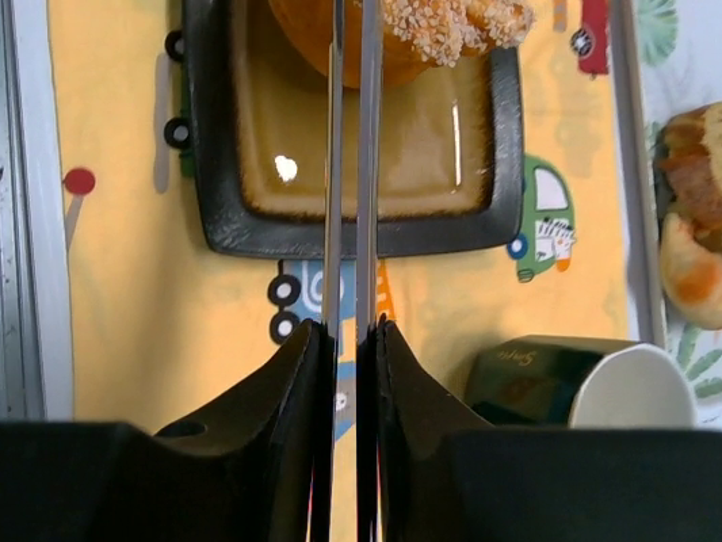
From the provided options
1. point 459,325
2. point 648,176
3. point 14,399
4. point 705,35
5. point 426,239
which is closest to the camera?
point 14,399

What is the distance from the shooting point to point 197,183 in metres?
0.27

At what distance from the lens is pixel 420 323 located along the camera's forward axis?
0.33 m

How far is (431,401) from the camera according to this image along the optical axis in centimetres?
8.8

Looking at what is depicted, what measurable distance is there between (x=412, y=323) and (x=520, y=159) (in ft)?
0.41

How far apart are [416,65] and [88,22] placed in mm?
168

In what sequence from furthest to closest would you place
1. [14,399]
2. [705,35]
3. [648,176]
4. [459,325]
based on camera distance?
[705,35], [648,176], [459,325], [14,399]

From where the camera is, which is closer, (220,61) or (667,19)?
(220,61)

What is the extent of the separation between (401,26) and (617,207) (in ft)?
0.84

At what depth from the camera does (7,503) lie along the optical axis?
0.103 feet

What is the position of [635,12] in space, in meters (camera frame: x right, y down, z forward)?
(0.209, -0.196, 0.395)

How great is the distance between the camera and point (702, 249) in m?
0.37

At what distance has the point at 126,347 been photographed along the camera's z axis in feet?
0.89

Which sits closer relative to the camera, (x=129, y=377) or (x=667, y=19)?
(x=129, y=377)

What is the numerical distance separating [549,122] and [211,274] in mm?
252

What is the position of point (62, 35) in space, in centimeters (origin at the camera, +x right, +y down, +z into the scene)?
(-14.7, -11.6, 26.3)

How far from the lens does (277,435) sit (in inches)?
3.05

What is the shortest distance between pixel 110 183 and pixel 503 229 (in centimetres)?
22.3

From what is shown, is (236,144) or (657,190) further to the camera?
(657,190)

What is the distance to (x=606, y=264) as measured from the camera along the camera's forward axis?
0.39 m

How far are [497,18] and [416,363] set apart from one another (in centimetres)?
18.3

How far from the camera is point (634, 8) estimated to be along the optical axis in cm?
39.3

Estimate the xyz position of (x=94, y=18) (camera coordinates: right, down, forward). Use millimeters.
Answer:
(-134, -127, 268)
